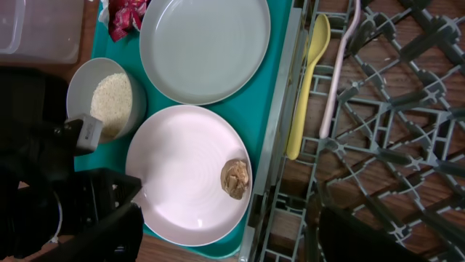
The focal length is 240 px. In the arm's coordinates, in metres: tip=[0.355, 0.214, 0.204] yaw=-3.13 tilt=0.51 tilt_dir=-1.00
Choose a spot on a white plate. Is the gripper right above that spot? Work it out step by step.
White plate: pixel (205, 36)
Where the gripper would land: (268, 171)
Gap right in the image ≈ -0.099 m
Gap up in the image ≈ 0.164 m
Image right, in the arm's axes = (cos(yaw), sin(yaw)) = (cos(-3.13), sin(-3.13)) = (-1.000, -0.012)
Image up, in the arm's axes = (-sin(yaw), cos(yaw)) = (0.012, -1.000)
Move = gap right × image right + gap up × image up = -0.099 × (-1.000, -0.012) + 0.164 × (0.012, -1.000) = (0.101, -0.163) m
Target = tip + move = (0.355, 0.214) + (0.101, -0.163) = (0.456, 0.051) m
Length of the move = √(0.101² + (-0.163)²) = 0.192 m
Lined up (within 0.02 m)? 0.192 ≥ 0.02, so no
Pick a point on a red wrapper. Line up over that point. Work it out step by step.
Red wrapper: pixel (126, 10)
Where the gripper would land: (268, 171)
Gap right in the image ≈ -0.204 m
Gap up in the image ≈ 0.199 m
Image right, in the arm's axes = (cos(yaw), sin(yaw)) = (cos(-3.13), sin(-3.13)) = (-1.000, -0.012)
Image up, in the arm's axes = (-sin(yaw), cos(yaw)) = (0.012, -1.000)
Move = gap right × image right + gap up × image up = -0.204 × (-1.000, -0.012) + 0.199 × (0.012, -1.000) = (0.206, -0.197) m
Target = tip + move = (0.355, 0.214) + (0.206, -0.197) = (0.561, 0.017) m
Length of the move = √(0.206² + (-0.197)²) = 0.285 m
Lined up to begin with (within 0.02 m)? 0.285 ≥ 0.02, so no
